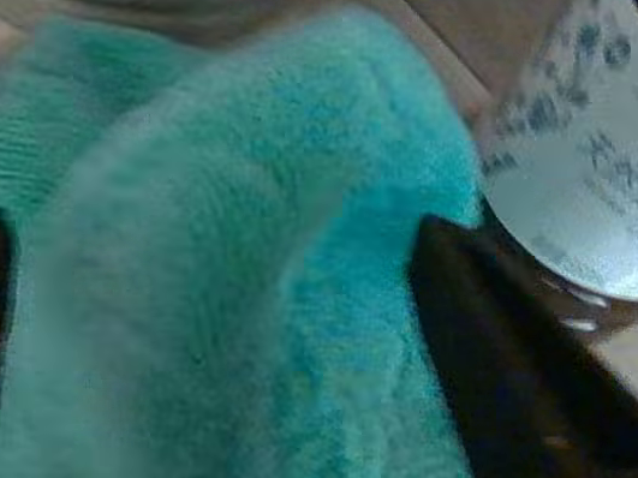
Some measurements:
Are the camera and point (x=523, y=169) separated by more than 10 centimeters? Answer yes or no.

yes

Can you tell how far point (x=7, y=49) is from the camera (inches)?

8.7 inches

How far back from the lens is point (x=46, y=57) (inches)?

7.8 inches

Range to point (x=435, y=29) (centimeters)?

26.7 centimeters

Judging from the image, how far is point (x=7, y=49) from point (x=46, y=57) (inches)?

1.3 inches

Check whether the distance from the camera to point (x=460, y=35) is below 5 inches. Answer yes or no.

no

